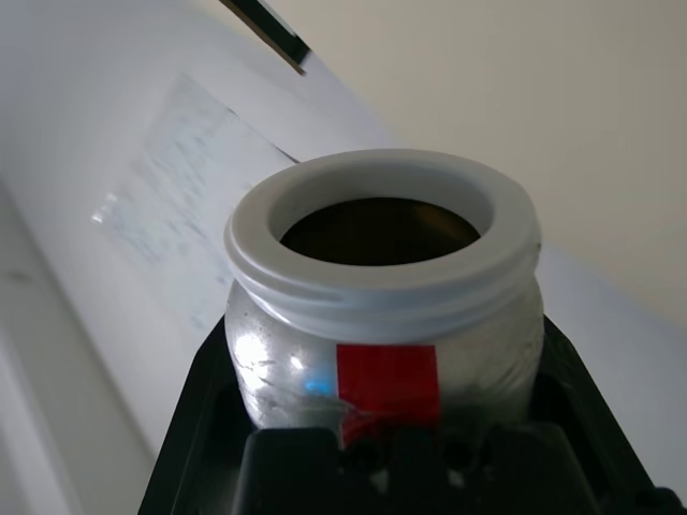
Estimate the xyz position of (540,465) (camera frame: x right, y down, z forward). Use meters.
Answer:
(0.027, 0.028, 0.058)

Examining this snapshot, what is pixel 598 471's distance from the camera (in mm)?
66

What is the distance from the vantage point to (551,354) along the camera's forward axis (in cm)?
8.2

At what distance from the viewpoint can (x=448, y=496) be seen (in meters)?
0.05

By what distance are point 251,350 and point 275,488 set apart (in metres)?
0.03

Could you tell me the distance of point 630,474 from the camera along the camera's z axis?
0.06 meters

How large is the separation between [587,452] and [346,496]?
4.2 cm

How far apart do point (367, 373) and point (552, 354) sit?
0.134 ft

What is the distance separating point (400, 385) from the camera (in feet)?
0.21

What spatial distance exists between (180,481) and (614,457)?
0.224 feet

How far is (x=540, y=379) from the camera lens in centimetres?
8.0

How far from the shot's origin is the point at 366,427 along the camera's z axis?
0.07 meters

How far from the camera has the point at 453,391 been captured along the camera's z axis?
0.07 m

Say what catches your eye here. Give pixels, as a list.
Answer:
- bottle (380, 311)

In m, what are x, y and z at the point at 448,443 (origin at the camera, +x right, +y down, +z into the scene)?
(0.015, 0.027, 0.061)
